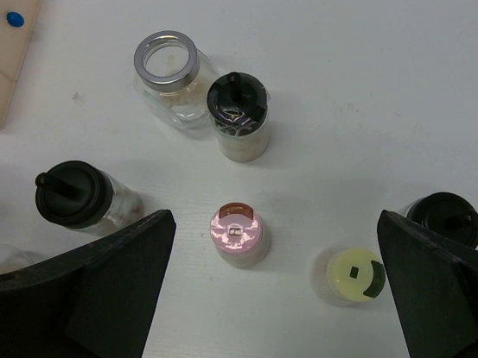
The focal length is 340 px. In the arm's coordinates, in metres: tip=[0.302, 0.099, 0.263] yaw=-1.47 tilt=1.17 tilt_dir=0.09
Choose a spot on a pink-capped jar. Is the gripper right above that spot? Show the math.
Pink-capped jar: at (240, 243)
Where the gripper would land: (271, 256)
Error right in the image ≈ -0.028 m
Error up in the image ≈ 0.005 m
Image right, in the arm's axes = (cos(yaw), sin(yaw)) = (cos(-1.47), sin(-1.47)) = (0.101, -0.995)
Image up, in the arm's axes = (-sin(yaw), cos(yaw)) = (0.995, 0.101)
Move = error right × image right + error up × image up = -0.028 × (0.101, -0.995) + 0.005 × (0.995, 0.101) = (0.002, 0.028) m
Target = tip + move = (0.302, 0.099) + (0.002, 0.028) = (0.304, 0.127) m
Length of the move = √(0.002² + 0.028²) = 0.028 m
Lined up (within 0.02 m)? 0.028 ≥ 0.02, so no
